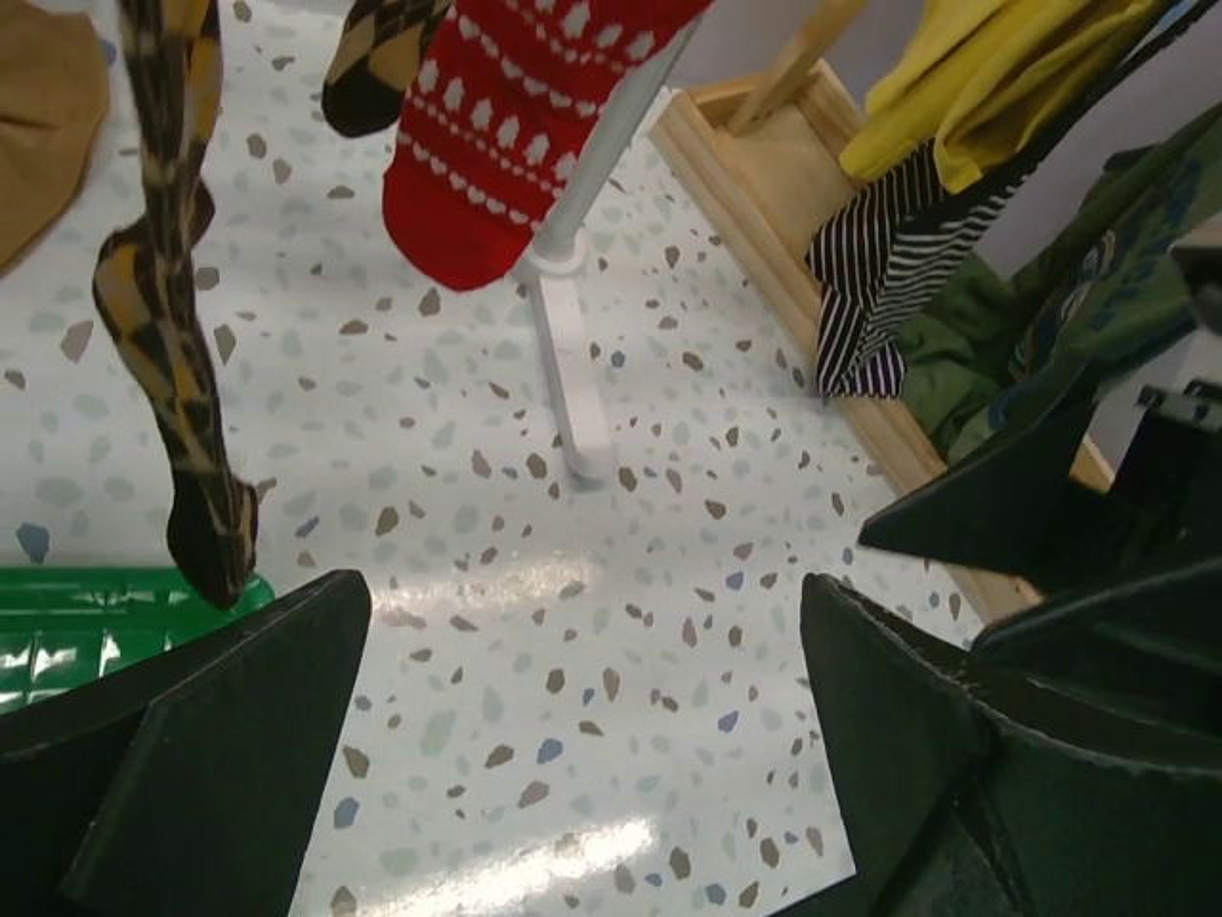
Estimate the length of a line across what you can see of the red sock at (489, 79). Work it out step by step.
Actual span ~ 7.1 cm
Edges: (435, 39), (581, 147)
Span in pixels = sqrt((581 - 435)**2 + (147 - 39)**2) = 182 px
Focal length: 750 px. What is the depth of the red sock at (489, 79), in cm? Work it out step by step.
Depth = focal length * actual span / span in pixels = 750 * 7.1 / 182 = 29.3 cm
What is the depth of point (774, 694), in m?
0.548
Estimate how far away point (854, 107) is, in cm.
77.5
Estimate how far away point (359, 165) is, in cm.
54.0
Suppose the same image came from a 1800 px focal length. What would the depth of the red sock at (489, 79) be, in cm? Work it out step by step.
Depth = focal length * actual span / span in pixels = 1800 * 7.1 / 182 = 70.2 cm
